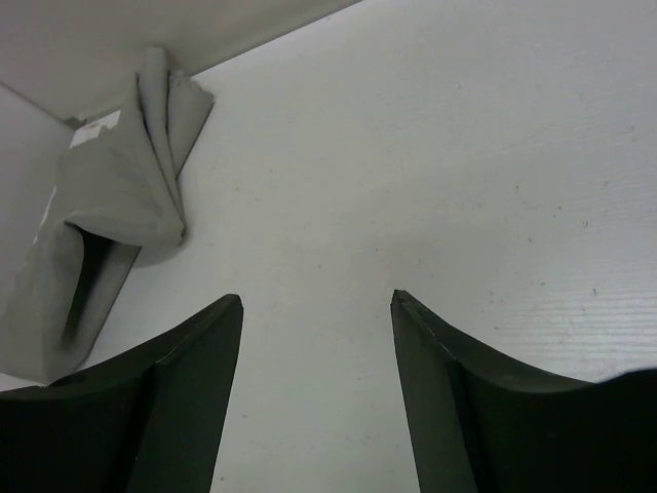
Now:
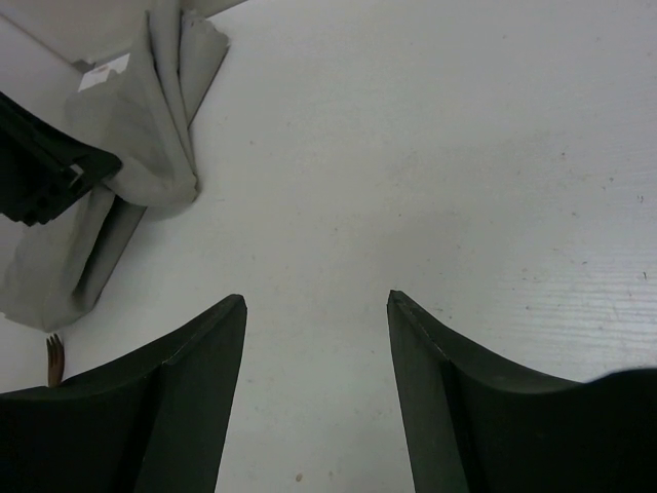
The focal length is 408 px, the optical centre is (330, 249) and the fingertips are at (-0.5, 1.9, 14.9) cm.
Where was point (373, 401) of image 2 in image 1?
[362, 426]
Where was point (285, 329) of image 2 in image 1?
[276, 363]
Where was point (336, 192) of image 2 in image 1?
[317, 231]
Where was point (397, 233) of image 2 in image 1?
[375, 266]
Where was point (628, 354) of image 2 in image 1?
[587, 365]
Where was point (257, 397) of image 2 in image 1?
[252, 432]
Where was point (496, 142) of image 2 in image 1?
[459, 179]
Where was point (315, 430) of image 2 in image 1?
[309, 459]
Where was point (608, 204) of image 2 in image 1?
[558, 230]
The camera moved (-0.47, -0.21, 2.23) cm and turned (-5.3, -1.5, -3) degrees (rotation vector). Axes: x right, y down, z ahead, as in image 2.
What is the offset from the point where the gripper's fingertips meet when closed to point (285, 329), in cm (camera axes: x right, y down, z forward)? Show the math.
In image 1: (276, 363)
Lens distortion: small
Without the rotation = (276, 363) rotated by (5.3, 1.5, 3) degrees = (283, 320)
Shift in y = 320 − 329 = -9 px, too small to triangulate
Depth ≈ 30.3 cm
Right of the camera = (x − centre x) × depth / focal length = (285 − 330) × 30.3 / 408 = -3.3 cm
Down from the camera = (y − centre y) × depth / focal length = (329 − 249) × 30.3 / 408 = 5.9 cm
From the fingertips = (right, down, depth) − fingertips = (-3.3, 5.9, 30.3) − (-0.5, 1.9, 14.9) = (-2.8, 4.0, 15.4) cm
Is that point where the fingertips would close? no
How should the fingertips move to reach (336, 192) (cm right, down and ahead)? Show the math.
In image 1: (317, 231)
Lens distortion: small
Without the rotation = (317, 231) rotated by (5.3, 1.5, 3) degrees = (330, 193)
Shift in x = 330 − 336 = -6 px, too small to triangulate
Depth ≈ 32.6 cm
Right of the camera = (x − centre x) × depth / focal length = (336 − 330) × 32.6 / 408 = 0.5 cm
Down from the camera = (y − centre y) × depth / focal length = (192 − 249) × 32.6 / 408 = -4.6 cm
From the fingertips = (right, down, depth) − fingertips = (0.5, -4.6, 32.6) − (-0.5, 1.9, 14.9) = (1.0, -6.5, 17.7) cm
Is that point where the fingertips would close? no
